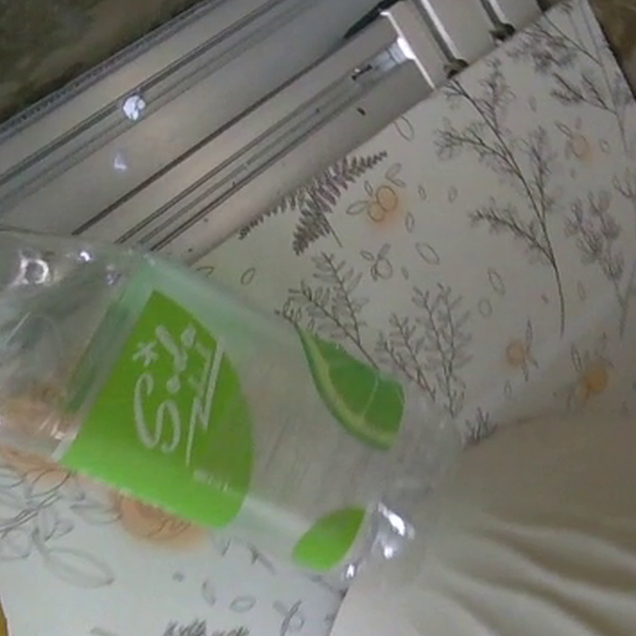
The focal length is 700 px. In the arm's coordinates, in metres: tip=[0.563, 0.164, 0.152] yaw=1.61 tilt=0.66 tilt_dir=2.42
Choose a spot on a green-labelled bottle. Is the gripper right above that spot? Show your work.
Green-labelled bottle: pixel (171, 409)
Going straight down, the gripper lands at: (198, 505)
Offset right in the picture ≈ -0.006 m
Offset up in the picture ≈ 0.022 m
Picture right, in the arm's axes = (cos(yaw), sin(yaw)) = (cos(1.61), sin(1.61)) = (-0.039, 0.999)
Picture up, in the arm's axes = (-sin(yaw), cos(yaw)) = (-0.999, -0.039)
Move = offset right × picture right + offset up × picture up = -0.006 × (-0.039, 0.999) + 0.022 × (-0.999, -0.039) = (-0.022, -0.007) m
New position = tip + move = (0.563, 0.164) + (-0.022, -0.007) = (0.541, 0.157) m
Length of the move = √((-0.022)² + (-0.007)²) = 0.023 m
Lined up (within 0.02 m)? 0.023 ≥ 0.02, so no
